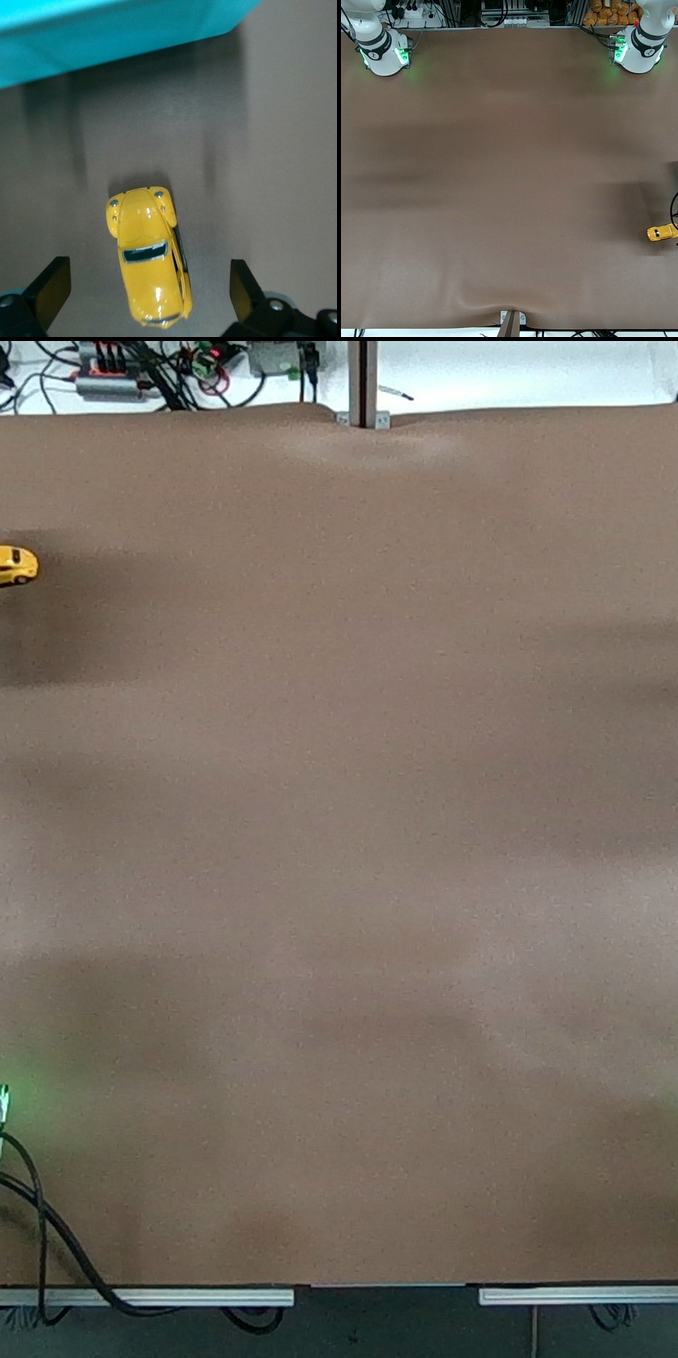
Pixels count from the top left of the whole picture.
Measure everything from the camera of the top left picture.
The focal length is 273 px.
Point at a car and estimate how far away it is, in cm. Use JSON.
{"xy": [149, 262], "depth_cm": 17.3}
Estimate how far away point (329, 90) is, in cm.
19.0
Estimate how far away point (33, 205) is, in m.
0.200
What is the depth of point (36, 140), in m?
0.193
